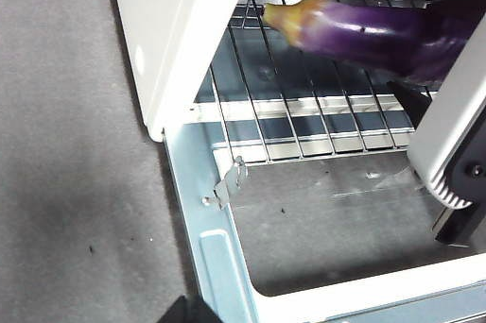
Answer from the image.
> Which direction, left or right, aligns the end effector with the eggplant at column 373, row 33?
Pretty sure it's right.
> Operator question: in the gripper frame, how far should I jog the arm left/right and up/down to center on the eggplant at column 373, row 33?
It's 4.2 inches right and 3.0 inches up.
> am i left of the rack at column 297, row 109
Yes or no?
Yes.
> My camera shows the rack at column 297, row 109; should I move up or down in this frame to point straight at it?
In the picture, up.
